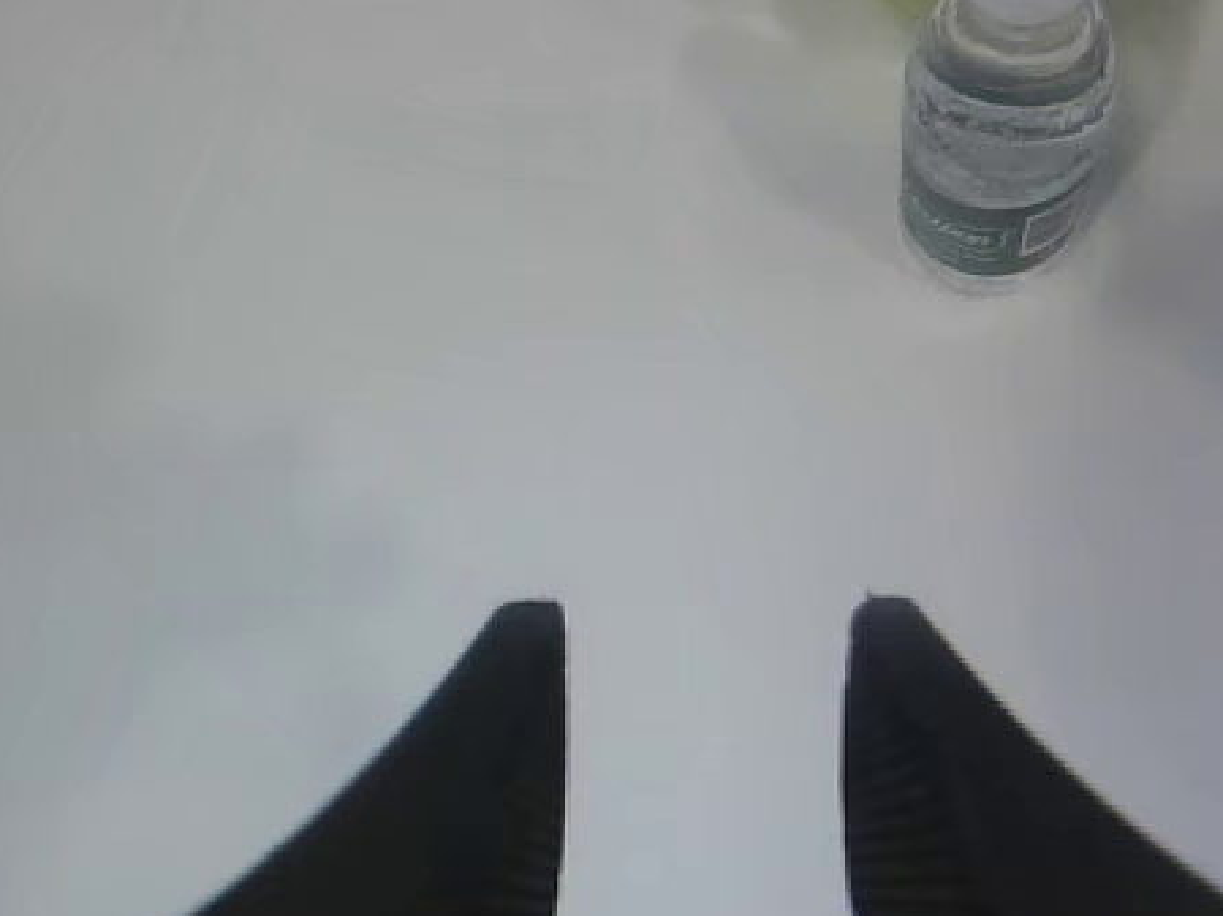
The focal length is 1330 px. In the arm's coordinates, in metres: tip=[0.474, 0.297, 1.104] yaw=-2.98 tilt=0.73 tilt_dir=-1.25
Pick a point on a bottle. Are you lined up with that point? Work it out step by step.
Bottle: pixel (1006, 129)
Where the gripper would land, going straight down: (828, 801)
Gap right in the image ≈ 0.057 m
Gap up in the image ≈ 0.168 m
Image right, in the arm's axes = (cos(yaw), sin(yaw)) = (cos(-2.98), sin(-2.98)) = (-0.987, -0.161)
Image up, in the arm's axes = (-sin(yaw), cos(yaw)) = (0.161, -0.987)
Move = gap right × image right + gap up × image up = 0.057 × (-0.987, -0.161) + 0.168 × (0.161, -0.987) = (-0.029, -0.175) m
Target = tip + move = (0.474, 0.297) + (-0.029, -0.175) = (0.445, 0.122) m
Length of the move = √((-0.029)² + (-0.175)²) = 0.177 m
Lined up (within 0.02 m)? 0.177 ≥ 0.02, so no
